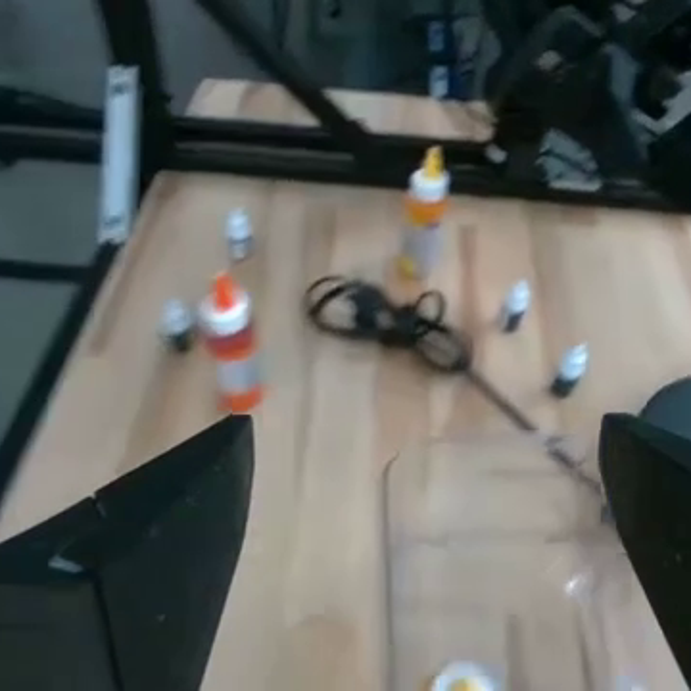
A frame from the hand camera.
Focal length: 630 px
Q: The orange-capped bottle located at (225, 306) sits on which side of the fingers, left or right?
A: left
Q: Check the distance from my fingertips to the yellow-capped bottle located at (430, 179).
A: 40.9 cm
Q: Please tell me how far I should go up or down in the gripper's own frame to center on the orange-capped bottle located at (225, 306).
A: down 5.6 cm
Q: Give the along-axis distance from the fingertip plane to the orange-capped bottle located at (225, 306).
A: 27.5 cm
